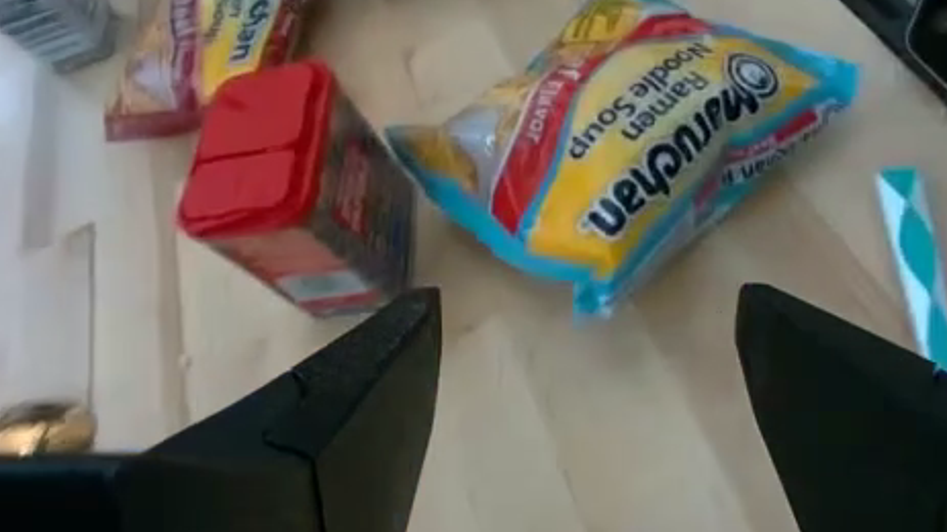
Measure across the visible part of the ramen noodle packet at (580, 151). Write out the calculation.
Physical size ≈ 12.0 cm
Edge pixels: (479, 239), (729, 24)
Size in the image = √((729 - 479)² + (239 - 24)²) = 330 px
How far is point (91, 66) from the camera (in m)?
0.40
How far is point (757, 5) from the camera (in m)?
0.30
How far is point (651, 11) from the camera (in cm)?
24.3
